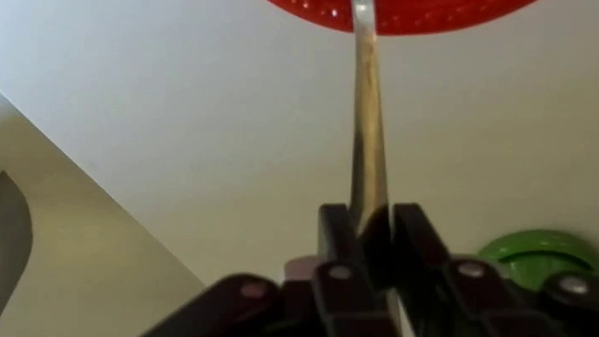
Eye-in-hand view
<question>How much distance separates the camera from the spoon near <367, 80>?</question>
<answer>6.4 inches.</answer>
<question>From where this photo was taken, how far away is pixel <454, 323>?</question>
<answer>4.8 inches.</answer>
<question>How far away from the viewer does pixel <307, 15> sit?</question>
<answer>8.5 inches.</answer>
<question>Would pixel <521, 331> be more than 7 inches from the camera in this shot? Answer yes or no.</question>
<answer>No.</answer>
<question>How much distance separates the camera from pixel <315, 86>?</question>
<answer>11.4 inches.</answer>
